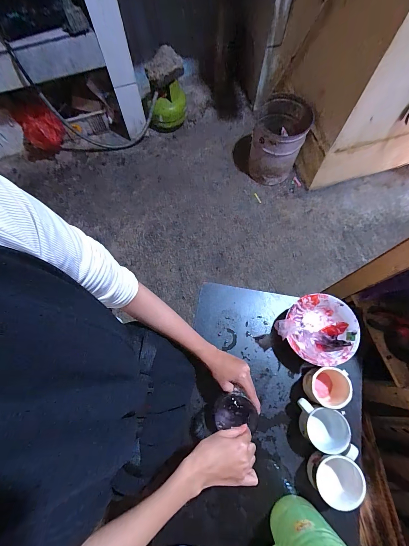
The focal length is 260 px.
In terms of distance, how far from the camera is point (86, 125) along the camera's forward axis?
1792mm

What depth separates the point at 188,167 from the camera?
172.6cm

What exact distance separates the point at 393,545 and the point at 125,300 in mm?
791

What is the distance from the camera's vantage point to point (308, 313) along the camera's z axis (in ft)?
2.053

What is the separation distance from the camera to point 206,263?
4.760 ft

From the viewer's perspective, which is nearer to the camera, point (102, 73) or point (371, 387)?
point (371, 387)

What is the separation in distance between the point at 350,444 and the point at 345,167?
4.935 ft

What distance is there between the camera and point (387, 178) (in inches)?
67.70

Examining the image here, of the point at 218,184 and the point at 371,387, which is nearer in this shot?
the point at 371,387

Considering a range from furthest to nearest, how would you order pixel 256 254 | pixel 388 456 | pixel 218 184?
pixel 218 184 > pixel 256 254 > pixel 388 456

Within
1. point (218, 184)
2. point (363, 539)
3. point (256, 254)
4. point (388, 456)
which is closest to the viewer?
point (363, 539)

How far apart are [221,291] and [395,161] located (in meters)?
1.664

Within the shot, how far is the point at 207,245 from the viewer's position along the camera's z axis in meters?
1.495

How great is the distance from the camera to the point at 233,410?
0.522m

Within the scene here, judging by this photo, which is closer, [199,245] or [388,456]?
[388,456]

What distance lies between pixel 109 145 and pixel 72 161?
275 mm

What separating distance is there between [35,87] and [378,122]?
6.100ft

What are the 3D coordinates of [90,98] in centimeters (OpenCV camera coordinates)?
(-69.6, -105.4, 163.4)

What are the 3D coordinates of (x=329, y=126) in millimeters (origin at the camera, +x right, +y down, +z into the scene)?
(616, -719, 1366)

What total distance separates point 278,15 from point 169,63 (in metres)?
0.692

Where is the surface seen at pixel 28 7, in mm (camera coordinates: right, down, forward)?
(-892, -1334, 1377)

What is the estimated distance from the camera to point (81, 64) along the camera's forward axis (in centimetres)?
145.6

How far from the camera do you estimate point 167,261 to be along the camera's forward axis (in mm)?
1484
